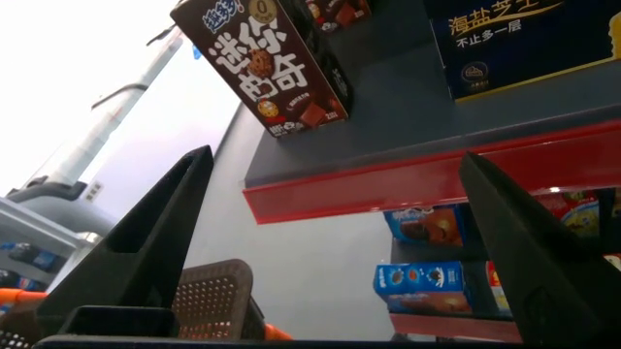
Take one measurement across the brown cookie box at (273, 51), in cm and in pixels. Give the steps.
True size ~ 9.2 cm
Edge pixels: (231, 88), (311, 19)
Size in pixels = sqrt((311 - 231)**2 + (88 - 19)**2) = 106 px
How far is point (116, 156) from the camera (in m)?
1.695
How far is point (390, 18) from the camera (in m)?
0.365
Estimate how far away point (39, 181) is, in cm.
154.5
